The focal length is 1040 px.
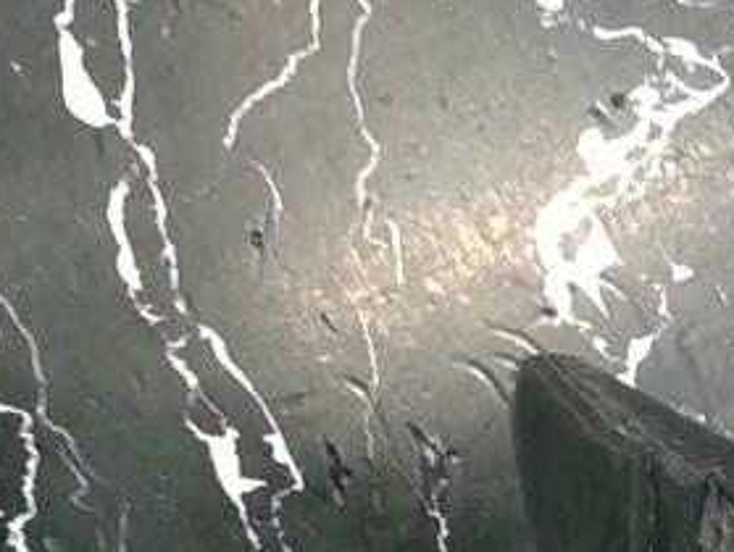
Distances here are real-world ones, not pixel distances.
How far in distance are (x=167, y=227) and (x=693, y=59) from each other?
0.125 m

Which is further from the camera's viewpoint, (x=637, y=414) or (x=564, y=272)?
(x=564, y=272)

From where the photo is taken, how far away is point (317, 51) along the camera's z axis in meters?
0.245

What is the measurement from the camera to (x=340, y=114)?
0.796 ft

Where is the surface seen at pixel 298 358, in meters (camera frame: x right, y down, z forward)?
(-0.016, 0.019, 0.239)

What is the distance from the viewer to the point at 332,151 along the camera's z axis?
0.242 m

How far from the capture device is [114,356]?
9.67 inches

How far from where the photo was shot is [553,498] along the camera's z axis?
13.4 cm

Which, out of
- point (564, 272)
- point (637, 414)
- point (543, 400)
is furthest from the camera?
point (564, 272)

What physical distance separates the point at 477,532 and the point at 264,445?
0.168ft

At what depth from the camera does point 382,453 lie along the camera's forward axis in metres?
0.235

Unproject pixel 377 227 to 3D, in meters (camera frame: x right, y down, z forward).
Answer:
(0.002, -0.011, 0.239)

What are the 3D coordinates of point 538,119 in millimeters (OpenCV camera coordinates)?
(38, -35, 236)

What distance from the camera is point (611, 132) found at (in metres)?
0.234

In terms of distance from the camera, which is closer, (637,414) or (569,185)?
(637,414)

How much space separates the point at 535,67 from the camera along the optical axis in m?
0.237

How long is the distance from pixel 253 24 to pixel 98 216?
60 mm

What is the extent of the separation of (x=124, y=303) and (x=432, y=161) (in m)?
0.081

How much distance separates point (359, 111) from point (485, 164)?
0.104 feet

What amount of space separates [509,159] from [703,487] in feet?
0.486

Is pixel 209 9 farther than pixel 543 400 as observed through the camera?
Yes

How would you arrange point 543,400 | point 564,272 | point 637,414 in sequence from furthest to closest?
point 564,272, point 543,400, point 637,414

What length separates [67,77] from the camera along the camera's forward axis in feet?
0.831
